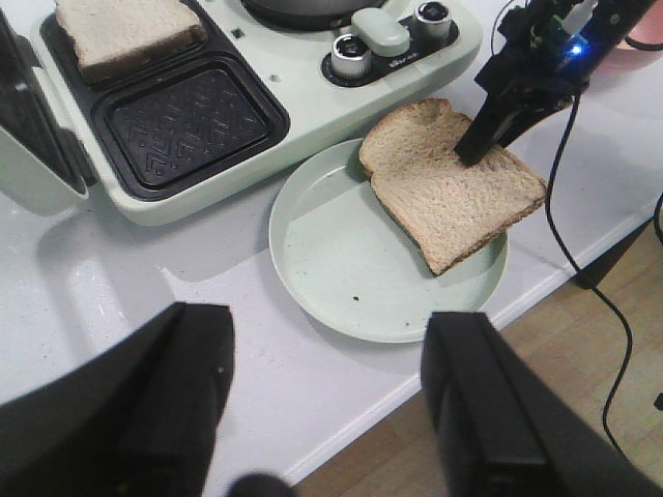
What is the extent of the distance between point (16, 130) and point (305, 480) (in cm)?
27.4

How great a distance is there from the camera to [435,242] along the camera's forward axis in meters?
0.395

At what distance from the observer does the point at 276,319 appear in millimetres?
385

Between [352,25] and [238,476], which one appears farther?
[352,25]

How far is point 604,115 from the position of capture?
48.1cm

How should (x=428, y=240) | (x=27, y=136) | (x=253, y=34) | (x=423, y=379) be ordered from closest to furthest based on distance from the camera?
(x=423, y=379) < (x=27, y=136) < (x=428, y=240) < (x=253, y=34)

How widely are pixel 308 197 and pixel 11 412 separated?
0.368 metres

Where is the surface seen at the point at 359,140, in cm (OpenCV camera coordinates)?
(2.4, -7.4, 44.3)

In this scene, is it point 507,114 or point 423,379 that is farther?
point 507,114

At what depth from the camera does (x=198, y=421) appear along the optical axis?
8.3cm

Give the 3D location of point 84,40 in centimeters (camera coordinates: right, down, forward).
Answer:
(-20.9, -15.6, 43.3)

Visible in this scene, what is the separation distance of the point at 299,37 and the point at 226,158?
0.146 m

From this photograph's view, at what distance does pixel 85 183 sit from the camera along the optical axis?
364 millimetres

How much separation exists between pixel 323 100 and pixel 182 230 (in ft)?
0.521

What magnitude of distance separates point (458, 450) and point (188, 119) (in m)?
0.376

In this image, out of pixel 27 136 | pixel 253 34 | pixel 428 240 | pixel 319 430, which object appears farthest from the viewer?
pixel 253 34

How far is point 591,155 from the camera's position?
457 millimetres

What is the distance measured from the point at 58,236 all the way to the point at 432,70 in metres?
0.342

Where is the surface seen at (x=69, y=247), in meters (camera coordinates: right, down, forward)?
(-0.214, 0.018, 0.417)

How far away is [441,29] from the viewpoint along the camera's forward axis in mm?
442

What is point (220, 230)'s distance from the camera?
0.424 m

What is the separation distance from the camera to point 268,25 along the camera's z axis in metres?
0.467
